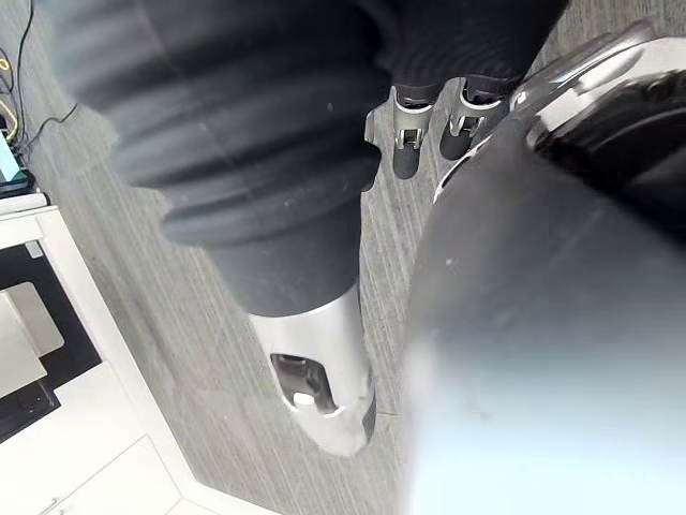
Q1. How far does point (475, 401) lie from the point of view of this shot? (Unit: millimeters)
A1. 120 mm.

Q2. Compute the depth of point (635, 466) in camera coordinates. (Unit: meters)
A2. 0.090 m.

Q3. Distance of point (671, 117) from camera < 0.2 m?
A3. Yes.

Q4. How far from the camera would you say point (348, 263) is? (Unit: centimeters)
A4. 7.6 cm.

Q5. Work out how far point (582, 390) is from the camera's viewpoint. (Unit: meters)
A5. 0.108 m.

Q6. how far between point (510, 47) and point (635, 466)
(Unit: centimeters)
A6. 11.9 cm.

